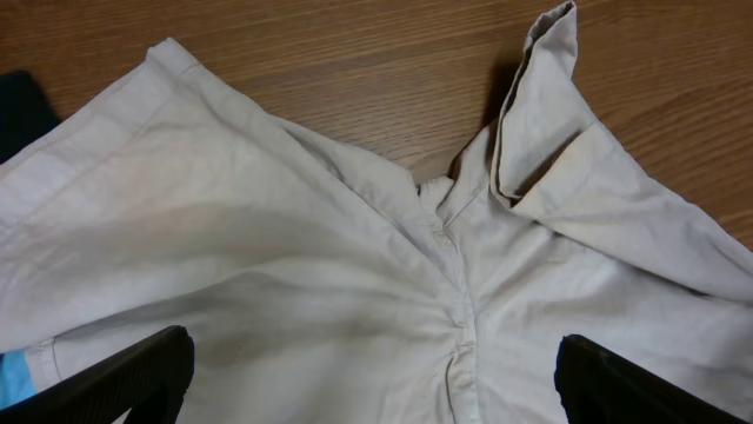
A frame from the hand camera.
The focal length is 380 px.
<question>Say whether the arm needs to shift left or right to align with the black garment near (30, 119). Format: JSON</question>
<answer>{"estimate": "left"}</answer>
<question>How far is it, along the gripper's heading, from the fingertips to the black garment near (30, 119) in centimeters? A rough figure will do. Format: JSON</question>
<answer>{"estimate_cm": 19}</answer>
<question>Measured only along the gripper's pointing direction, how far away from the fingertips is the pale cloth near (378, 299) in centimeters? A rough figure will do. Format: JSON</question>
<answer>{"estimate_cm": 16}</answer>
